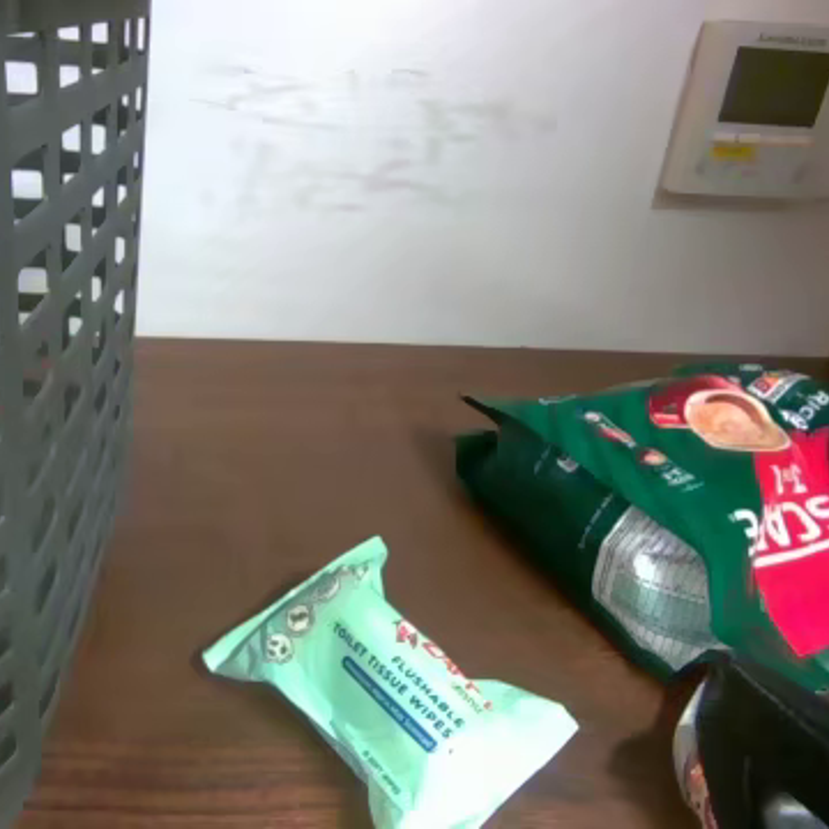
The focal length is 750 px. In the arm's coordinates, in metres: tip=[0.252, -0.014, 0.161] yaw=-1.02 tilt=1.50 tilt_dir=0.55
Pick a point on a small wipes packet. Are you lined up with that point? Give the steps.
Small wipes packet: at (392, 689)
Going straight down, the gripper lands: below the picture
Error right in the picture ≈ 0.031 m
Error up in the picture ≈ 0.119 m
Picture right, in the arm's axes = (cos(yaw), sin(yaw)) = (cos(-1.02), sin(-1.02)) = (0.523, -0.852)
Picture up, in the arm's axes = (-sin(yaw), cos(yaw)) = (0.852, 0.523)
Move = error right · picture right + error up · picture up = 0.031 · (0.523, -0.852) + 0.119 · (0.852, 0.523) = (0.118, 0.036) m
Target = tip + move = (0.252, -0.014) + (0.118, 0.036) = (0.370, 0.022) m
Length of the move = √(0.118² + 0.036²) = 0.123 m
Lined up (within 0.02 m)? 0.123 ≥ 0.02, so no
